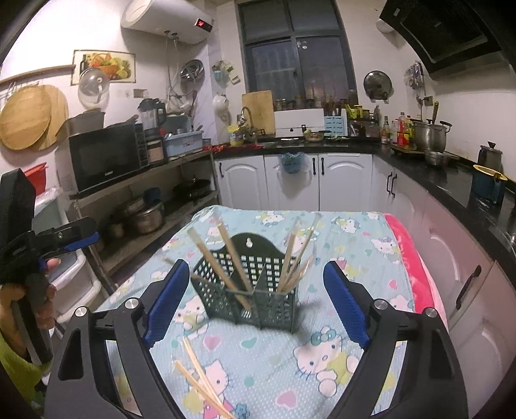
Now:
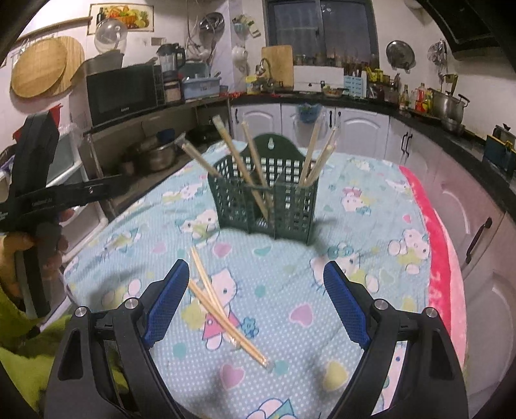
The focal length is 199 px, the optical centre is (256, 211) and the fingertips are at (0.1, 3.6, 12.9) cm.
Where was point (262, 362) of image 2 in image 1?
out of view
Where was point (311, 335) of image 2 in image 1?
[295, 415]
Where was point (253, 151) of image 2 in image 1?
[232, 251]
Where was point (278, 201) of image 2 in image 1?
[260, 302]
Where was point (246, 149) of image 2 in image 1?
[224, 247]
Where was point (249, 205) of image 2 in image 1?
[233, 303]
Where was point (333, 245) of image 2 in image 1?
[316, 331]
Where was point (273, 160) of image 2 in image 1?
[253, 257]
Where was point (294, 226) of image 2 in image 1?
[277, 317]
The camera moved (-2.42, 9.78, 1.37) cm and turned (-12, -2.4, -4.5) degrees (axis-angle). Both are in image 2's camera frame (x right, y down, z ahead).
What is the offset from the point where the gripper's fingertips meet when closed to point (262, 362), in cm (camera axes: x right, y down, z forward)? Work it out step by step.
Same point in image 1: out of view, so can't triangulate
Depth by eye ≈ 17.1 cm
Right of the camera ≈ 0.7 cm
Down from the camera ≈ 16.6 cm
Offset = (right, down, depth) - fingertips = (0.7, 16.6, 17.1) - (0.1, 3.6, 12.9) = (0.6, 13.0, 4.2) cm
Between the fingers? no
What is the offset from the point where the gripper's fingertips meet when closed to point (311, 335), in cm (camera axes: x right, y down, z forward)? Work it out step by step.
Same point in image 1: (295, 415)
Lens distortion: significant, but it mostly cancels in the depth
Without the rotation = (295, 415) rotated by (12, 2.4, 4.5) degrees = (284, 347)
Disparity in x = 284 - 311 = -27 px
Pixels from centre = 284 - 256 = 28 px
Depth = (focal length · move right - pixels from centre · move ahead) / disparity = (199 · (-2.42) - 28 · 1.37) / (-27) = (-481.58 - 38.36) / (-27) = -519.94 / (-27) = 19.3 cm
Right of the camera ≈ 6.5 cm
Down from the camera ≈ 14.5 cm
Offset = (right, down, depth) - fingertips = (6.5, 14.5, 19.3) - (0.1, 3.6, 12.9) = (6.4, 10.9, 6.4) cm
Between the fingers? no
